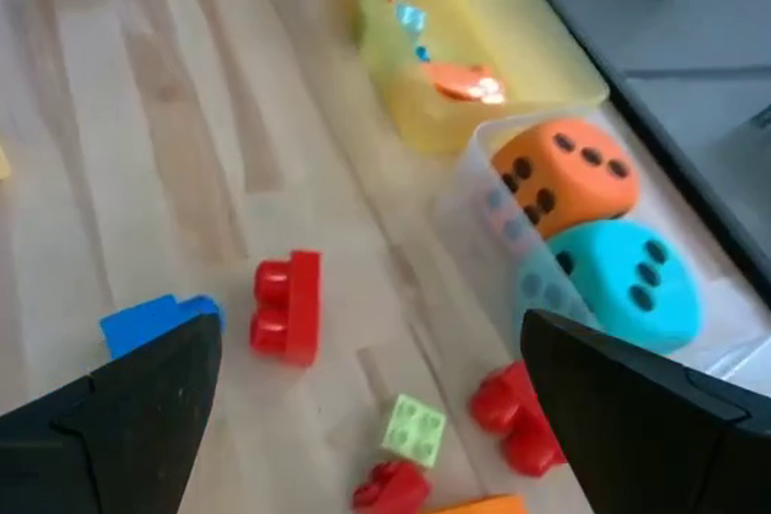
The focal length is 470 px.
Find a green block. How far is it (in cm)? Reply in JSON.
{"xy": [416, 426], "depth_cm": 26.7}
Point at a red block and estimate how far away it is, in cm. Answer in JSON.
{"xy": [287, 280], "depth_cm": 28.1}
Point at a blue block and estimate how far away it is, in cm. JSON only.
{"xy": [148, 319], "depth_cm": 24.2}
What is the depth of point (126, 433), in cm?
6.7
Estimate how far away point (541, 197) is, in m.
0.32
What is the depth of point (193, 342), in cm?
8.8
